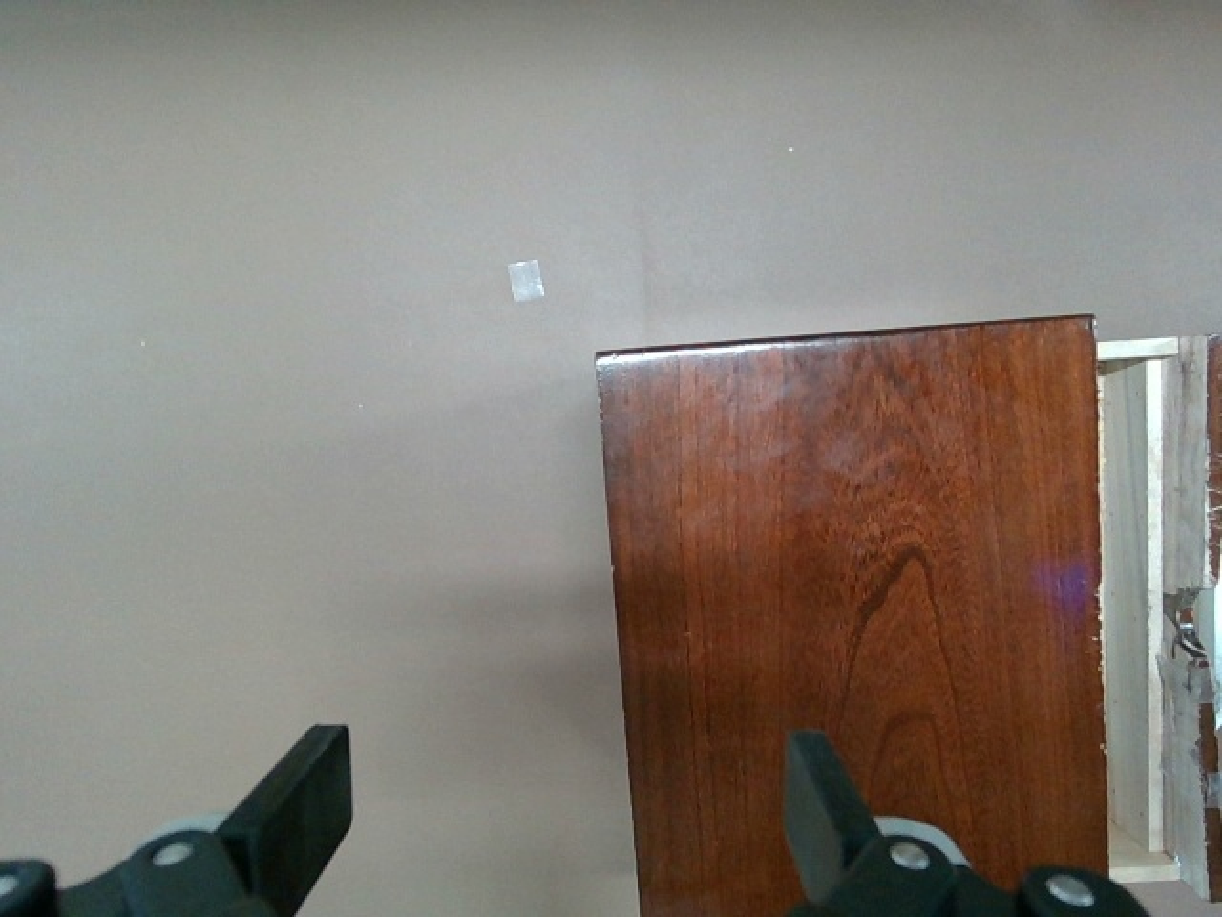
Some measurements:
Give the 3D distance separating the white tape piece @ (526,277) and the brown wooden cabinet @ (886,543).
34.1 centimeters
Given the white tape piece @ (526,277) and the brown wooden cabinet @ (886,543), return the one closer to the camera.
the brown wooden cabinet
